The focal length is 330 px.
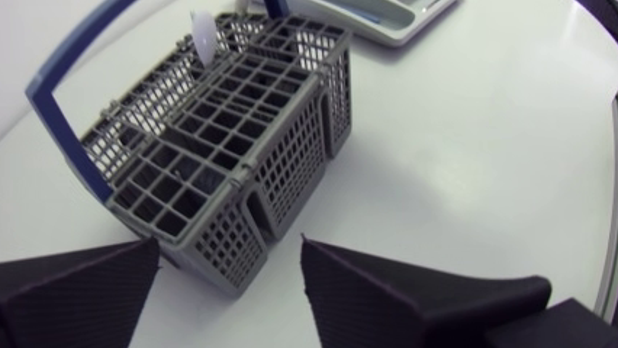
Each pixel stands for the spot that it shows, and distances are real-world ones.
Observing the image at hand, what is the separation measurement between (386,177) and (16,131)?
64.3cm

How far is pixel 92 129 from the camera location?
0.215 meters

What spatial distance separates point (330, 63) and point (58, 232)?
35.5 cm

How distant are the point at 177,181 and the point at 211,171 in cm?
2.3

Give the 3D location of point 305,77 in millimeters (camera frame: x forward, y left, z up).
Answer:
(228, 1, 68)

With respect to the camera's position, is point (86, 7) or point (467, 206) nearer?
point (467, 206)

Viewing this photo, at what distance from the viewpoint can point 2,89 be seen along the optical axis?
406 millimetres

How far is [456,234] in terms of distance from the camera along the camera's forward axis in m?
0.271

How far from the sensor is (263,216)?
23.8 cm

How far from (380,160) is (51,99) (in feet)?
0.926

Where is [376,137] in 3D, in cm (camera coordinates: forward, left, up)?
(34.1, -7.2, 3.8)

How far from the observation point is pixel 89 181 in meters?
0.159

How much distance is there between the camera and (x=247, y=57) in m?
0.246

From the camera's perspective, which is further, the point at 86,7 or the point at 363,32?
the point at 86,7

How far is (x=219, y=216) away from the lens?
7.28 inches

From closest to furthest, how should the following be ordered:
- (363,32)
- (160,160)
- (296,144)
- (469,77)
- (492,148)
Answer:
(160,160) → (296,144) → (492,148) → (469,77) → (363,32)

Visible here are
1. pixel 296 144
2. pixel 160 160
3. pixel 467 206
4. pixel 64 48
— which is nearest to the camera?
pixel 64 48

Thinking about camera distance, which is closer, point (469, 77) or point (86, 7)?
point (469, 77)

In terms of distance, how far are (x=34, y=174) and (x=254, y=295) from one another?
0.391 meters

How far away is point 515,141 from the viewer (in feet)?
1.047

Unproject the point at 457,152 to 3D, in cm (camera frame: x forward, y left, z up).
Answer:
(31.9, -15.7, 2.0)

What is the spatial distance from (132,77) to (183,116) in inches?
13.45

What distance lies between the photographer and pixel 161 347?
0.760ft
